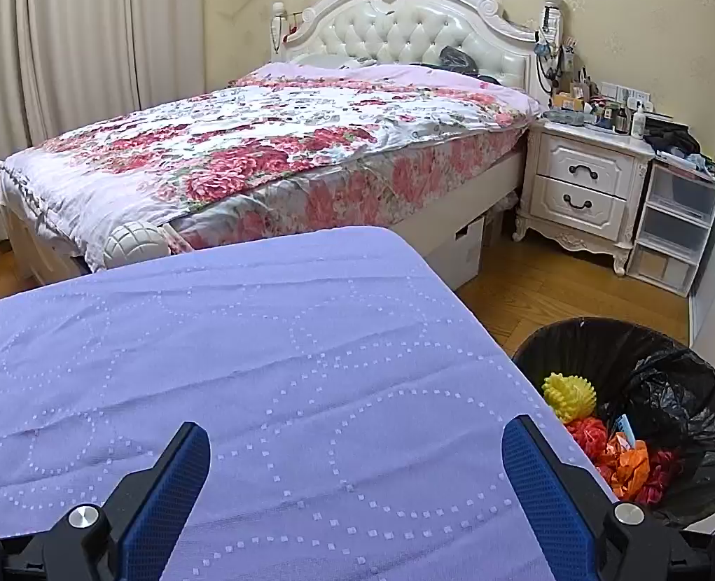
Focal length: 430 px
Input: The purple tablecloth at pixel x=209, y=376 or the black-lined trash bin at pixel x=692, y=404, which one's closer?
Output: the purple tablecloth
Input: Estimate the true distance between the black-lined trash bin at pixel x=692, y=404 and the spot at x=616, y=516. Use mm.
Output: 443 millimetres
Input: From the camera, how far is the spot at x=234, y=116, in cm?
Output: 122.6 centimetres
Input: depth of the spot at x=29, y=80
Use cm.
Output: 176.8 centimetres
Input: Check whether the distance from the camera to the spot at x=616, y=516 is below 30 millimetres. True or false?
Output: false
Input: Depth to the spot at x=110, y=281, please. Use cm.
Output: 39.4 centimetres
